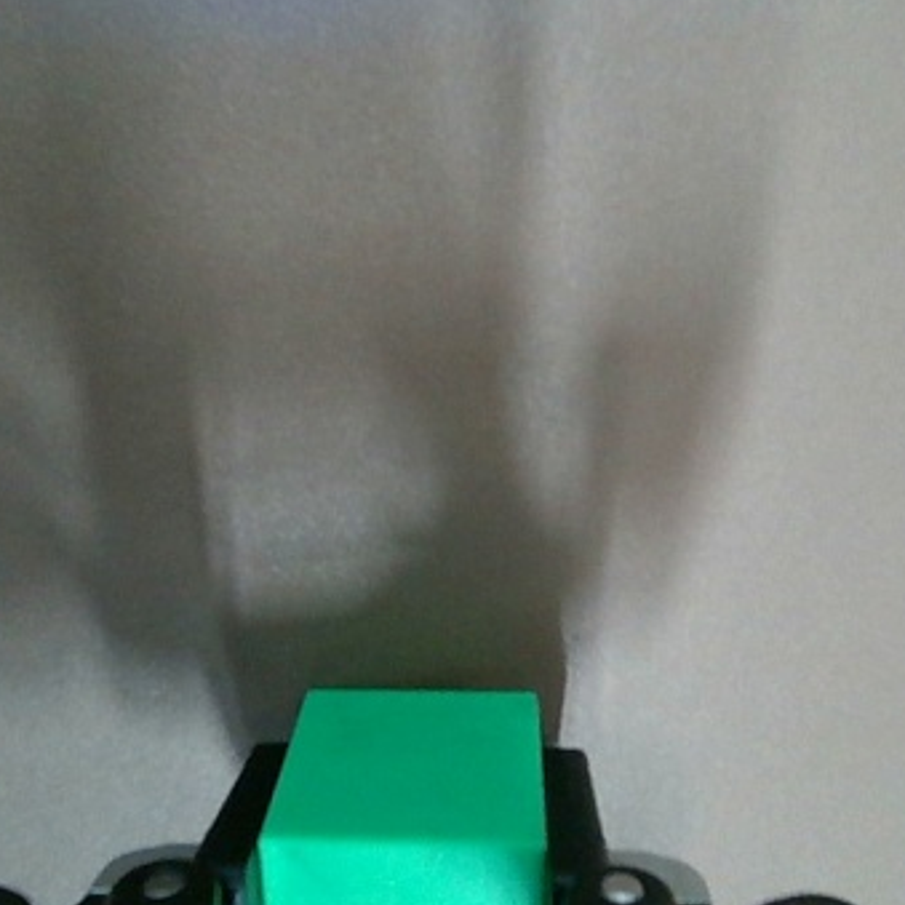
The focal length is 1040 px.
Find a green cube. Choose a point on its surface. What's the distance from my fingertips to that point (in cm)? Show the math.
Where the fingertips would meet: pixel (418, 851), depth ≈ 16.4 cm
Green cube: pixel (404, 879), depth ≈ 12.7 cm
Ahead = object depth − fingertip depth = 12.7 − 16.4 = -3.7 cm
Right of the fingertips ≈ 0.1 cm
Down from the fingertips ≈ -1.1 cm
Straight-line distance = √(ahead² + right² + down²) = √((-3.7)² + 0.1² + (-1.1)²) = 3.9 cm
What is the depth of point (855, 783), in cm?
17.7
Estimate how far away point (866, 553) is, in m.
0.16
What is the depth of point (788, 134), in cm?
13.3
